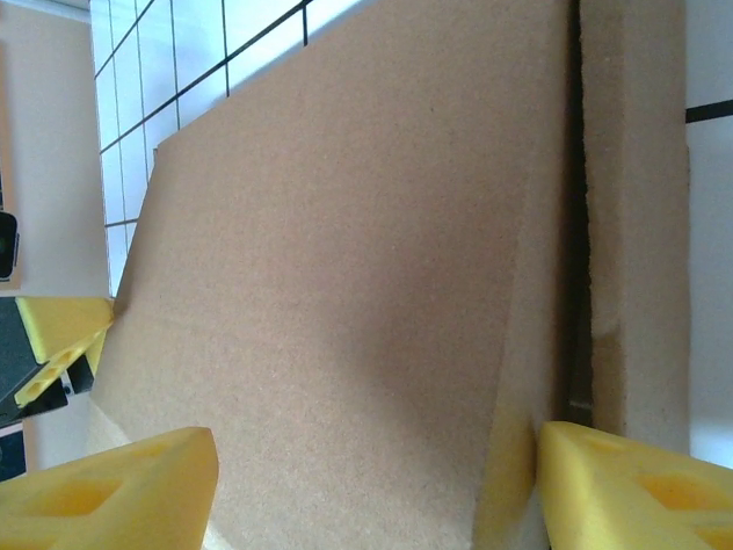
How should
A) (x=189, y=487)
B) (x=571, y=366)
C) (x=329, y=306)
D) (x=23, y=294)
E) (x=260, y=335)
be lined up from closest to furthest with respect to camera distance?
1. (x=189, y=487)
2. (x=571, y=366)
3. (x=329, y=306)
4. (x=260, y=335)
5. (x=23, y=294)

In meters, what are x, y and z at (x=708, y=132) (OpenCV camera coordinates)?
(0.091, -0.038, 0.122)

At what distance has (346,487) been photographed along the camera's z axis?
102mm

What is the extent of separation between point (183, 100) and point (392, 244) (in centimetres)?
35.2

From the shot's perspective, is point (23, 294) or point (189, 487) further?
point (23, 294)

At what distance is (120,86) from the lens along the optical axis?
1.740 feet

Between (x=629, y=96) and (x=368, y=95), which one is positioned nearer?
(x=629, y=96)

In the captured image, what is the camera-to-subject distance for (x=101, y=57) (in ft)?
1.93

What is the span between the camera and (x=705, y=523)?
57 mm

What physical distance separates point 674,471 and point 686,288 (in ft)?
0.24

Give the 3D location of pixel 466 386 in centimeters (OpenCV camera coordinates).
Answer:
(1.9, 2.1, 8.7)

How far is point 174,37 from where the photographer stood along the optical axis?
395mm

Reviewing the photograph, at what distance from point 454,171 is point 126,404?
20.0 cm

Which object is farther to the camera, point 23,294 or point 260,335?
point 23,294

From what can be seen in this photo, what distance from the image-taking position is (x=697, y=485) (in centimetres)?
6.8

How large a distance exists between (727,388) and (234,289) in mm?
153

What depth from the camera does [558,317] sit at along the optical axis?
9.8cm

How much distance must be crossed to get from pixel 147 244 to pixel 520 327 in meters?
0.23

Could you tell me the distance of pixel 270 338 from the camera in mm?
141

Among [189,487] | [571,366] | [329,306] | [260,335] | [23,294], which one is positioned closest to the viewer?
[189,487]

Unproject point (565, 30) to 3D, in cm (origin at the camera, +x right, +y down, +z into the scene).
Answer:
(4.3, -5.3, 9.9)

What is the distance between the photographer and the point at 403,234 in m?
0.11
